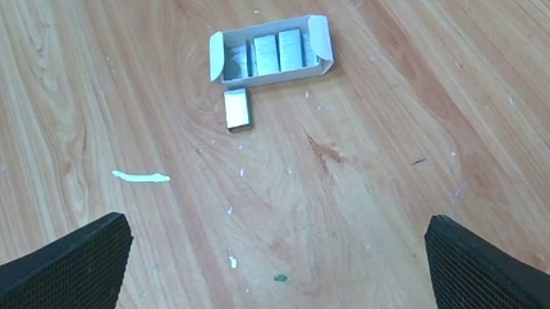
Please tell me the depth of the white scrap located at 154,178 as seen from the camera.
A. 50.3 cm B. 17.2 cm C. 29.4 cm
C.
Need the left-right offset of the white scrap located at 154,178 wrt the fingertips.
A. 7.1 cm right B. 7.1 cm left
B.
